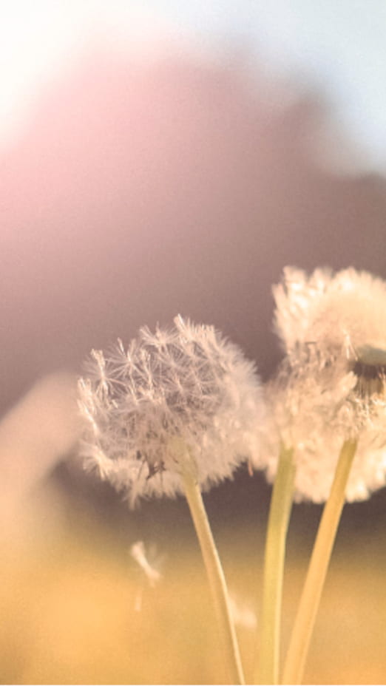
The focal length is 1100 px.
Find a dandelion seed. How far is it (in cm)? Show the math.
Position in the image: (169, 409)
Endpoints: (82, 449), (254, 371)
Apparent span = √((254 − 82)² + (449 − 371)²) = 189 px
True span ≈ 4.3 cm
Distance = focal length × true span ÷ apparent span = 1100 × 4.3 ÷ 189 = 25.0 cm
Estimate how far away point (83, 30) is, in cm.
29.0
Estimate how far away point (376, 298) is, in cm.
25.2
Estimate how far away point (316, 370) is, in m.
0.24
